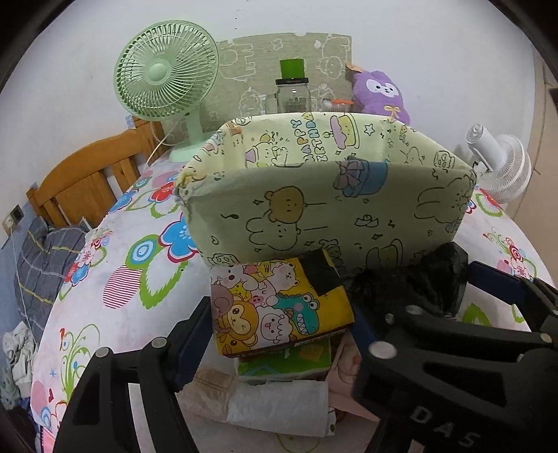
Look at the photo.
Question: Give me the range from the camera to pixel [286, 235]. Report lengths in millimetres. A rough figure will do.
Answer: 125 millimetres

Question: I want to know how far pixel [345, 406] is from the camera. Report lengths in millimetres. A rough figure will do.
Answer: 88 millimetres

Question: Work out how far pixel [335, 164] is from the camera's viewpoint. Report lengths in millimetres. A rough figure will do.
Answer: 95 millimetres

Question: Roughly how far is pixel [345, 406] from pixel [364, 200] in the actual scene, in millimetres? A rough figure will do.
Answer: 115 millimetres

Question: Pixel [110, 142] and pixel [226, 388]: which of them is farther from the lens?
Answer: Pixel [110, 142]

